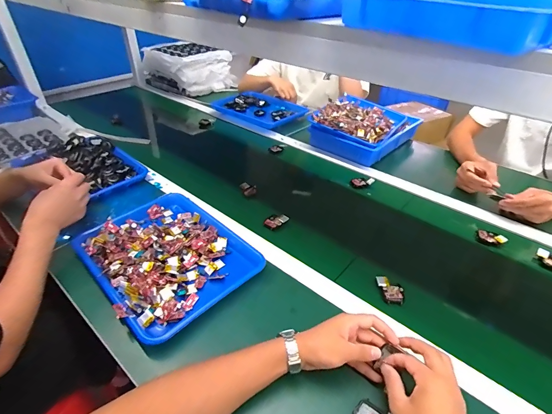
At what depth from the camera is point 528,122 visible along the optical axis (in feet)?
2.968

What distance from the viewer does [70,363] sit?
2.285 ft

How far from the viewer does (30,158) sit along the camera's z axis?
0.912m

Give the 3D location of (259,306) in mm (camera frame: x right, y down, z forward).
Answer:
(-28, 172, 551)

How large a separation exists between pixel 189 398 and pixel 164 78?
4.484ft

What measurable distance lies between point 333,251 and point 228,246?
272mm

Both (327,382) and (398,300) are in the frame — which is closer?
(327,382)

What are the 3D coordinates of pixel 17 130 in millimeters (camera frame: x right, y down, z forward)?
(-833, -248, 1030)

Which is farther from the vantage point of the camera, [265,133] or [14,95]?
[14,95]

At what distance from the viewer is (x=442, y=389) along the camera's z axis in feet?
1.184

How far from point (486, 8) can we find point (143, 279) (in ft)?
1.862

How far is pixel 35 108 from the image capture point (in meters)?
1.149

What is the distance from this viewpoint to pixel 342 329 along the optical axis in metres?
0.440

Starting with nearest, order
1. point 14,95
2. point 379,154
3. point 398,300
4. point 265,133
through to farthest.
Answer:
point 398,300 → point 379,154 → point 265,133 → point 14,95

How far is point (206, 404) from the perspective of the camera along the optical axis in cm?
39.0

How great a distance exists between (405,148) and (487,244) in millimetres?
484

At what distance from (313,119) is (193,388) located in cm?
79.5

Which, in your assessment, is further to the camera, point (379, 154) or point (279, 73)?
point (279, 73)

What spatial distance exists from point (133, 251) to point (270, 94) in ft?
3.032

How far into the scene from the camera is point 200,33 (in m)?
0.536

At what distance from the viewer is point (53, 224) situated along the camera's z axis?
0.574 metres

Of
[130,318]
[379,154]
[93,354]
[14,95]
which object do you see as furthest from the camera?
[14,95]

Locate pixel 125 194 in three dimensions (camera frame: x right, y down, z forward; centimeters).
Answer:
(-37.7, -3.3, 80.4)
